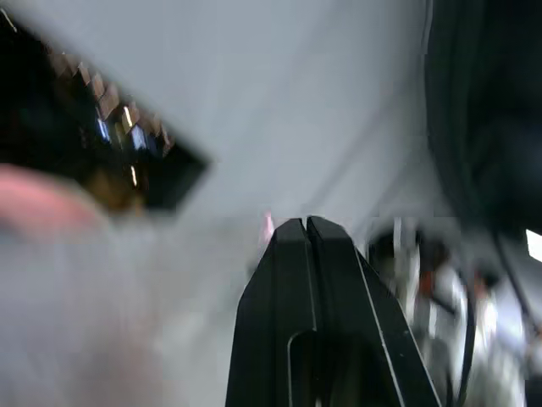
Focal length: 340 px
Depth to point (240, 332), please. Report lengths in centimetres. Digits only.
6.2
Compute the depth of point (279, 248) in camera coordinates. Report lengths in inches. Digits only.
3.1
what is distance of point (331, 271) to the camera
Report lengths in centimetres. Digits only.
6.8
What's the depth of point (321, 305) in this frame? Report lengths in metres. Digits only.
0.064
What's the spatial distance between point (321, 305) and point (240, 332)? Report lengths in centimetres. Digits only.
1.6
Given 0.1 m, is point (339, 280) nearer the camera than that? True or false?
true
